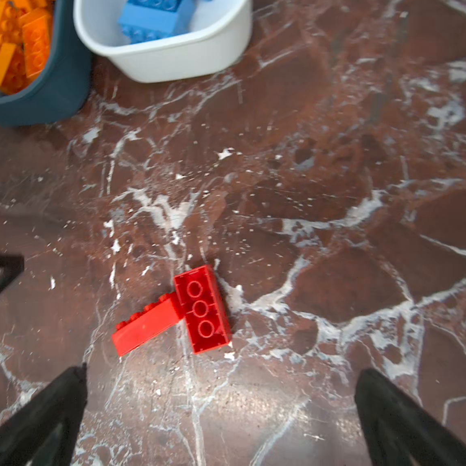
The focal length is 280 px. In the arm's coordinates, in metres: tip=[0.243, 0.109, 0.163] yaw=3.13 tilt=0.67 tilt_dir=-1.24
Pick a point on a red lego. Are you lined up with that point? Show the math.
Red lego: at (201, 302)
Where the gripper would land if it went straight down: (258, 312)
Error right in the image ≈ -0.047 m
Error up in the image ≈ 0.009 m
Image right, in the arm's axes = (cos(yaw), sin(yaw)) = (cos(3.13), sin(3.13)) = (-1.000, 0.012)
Image up, in the arm's axes = (-sin(yaw), cos(yaw)) = (-0.012, -1.000)
Move = error right * image right + error up * image up = -0.047 * (-1.000, 0.012) + 0.009 * (-0.012, -1.000) = (0.047, -0.010) m
Target = tip + move = (0.243, 0.109) + (0.047, -0.010) = (0.290, 0.099) m
Distance to move = sqrt(0.047^2 + (-0.010)^2) = 0.048 m
Lined up (within 0.02 m)? 0.048 >= 0.02, so no
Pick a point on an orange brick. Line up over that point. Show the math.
Orange brick: at (8, 75)
Where the gripper would land if it went straight down: (258, 312)
Error right in the image ≈ -0.273 m
Error up in the image ≈ 0.241 m
Image right, in the arm's axes = (cos(yaw), sin(yaw)) = (cos(3.13), sin(3.13)) = (-1.000, 0.012)
Image up, in the arm's axes = (-sin(yaw), cos(yaw)) = (-0.012, -1.000)
Move = error right * image right + error up * image up = -0.273 * (-1.000, 0.012) + 0.241 * (-0.012, -1.000) = (0.270, -0.244) m
Target = tip + move = (0.243, 0.109) + (0.270, -0.244) = (0.513, -0.135) m
Distance to move = sqrt(0.270^2 + (-0.244)^2) = 0.364 m
Lined up before the move (within 0.02 m)? 0.364 >= 0.02, so no
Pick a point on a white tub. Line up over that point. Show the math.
White tub: at (198, 53)
Where the gripper would land if it went straight down: (258, 312)
Error right in the image ≈ -0.041 m
Error up in the image ≈ 0.211 m
Image right, in the arm's axes = (cos(yaw), sin(yaw)) = (cos(3.13), sin(3.13)) = (-1.000, 0.012)
Image up, in the arm's axes = (-sin(yaw), cos(yaw)) = (-0.012, -1.000)
Move = error right * image right + error up * image up = -0.041 * (-1.000, 0.012) + 0.211 * (-0.012, -1.000) = (0.038, -0.211) m
Target = tip + move = (0.243, 0.109) + (0.038, -0.211) = (0.281, -0.102) m
Distance to move = sqrt(0.038^2 + (-0.211)^2) = 0.214 m
Lined up before the move (within 0.02 m)? 0.214 >= 0.02, so no
